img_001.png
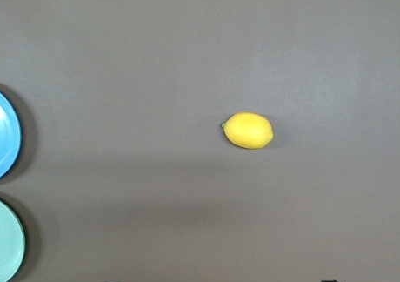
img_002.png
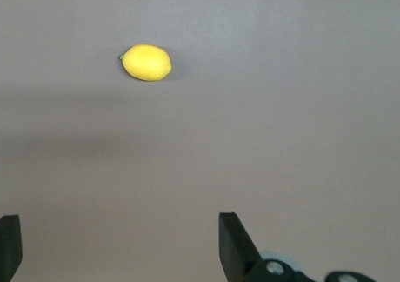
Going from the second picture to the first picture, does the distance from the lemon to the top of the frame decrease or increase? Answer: increase
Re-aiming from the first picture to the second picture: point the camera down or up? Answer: down
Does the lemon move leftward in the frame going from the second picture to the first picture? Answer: no
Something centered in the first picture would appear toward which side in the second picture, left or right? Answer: left
